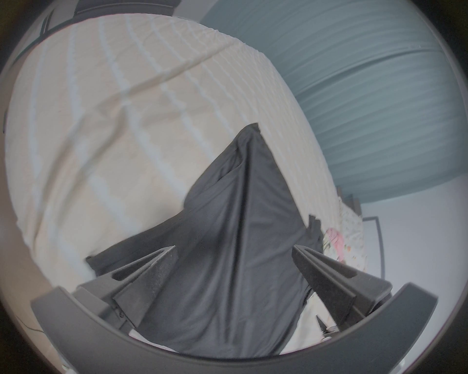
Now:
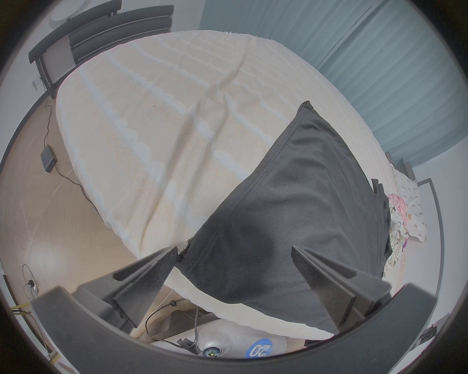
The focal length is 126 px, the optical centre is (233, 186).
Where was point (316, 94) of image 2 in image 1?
[274, 118]
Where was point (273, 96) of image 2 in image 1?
[206, 110]
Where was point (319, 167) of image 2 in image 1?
[228, 207]
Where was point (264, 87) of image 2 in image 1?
[202, 97]
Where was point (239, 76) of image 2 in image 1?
[176, 79]
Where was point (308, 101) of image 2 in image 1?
[256, 124]
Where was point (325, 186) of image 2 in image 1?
[230, 229]
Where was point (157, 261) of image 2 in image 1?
on the gripper
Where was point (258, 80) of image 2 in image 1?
[200, 88]
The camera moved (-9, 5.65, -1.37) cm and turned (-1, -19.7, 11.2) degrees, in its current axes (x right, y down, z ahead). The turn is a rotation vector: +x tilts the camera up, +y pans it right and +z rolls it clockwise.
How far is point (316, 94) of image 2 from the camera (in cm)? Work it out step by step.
In image 1: (274, 118)
Lens distortion: too large to triangulate
Depth: about 35.8 cm
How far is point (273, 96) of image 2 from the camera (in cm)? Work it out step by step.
In image 1: (206, 110)
Lens distortion: too large to triangulate
Depth: about 23.2 cm
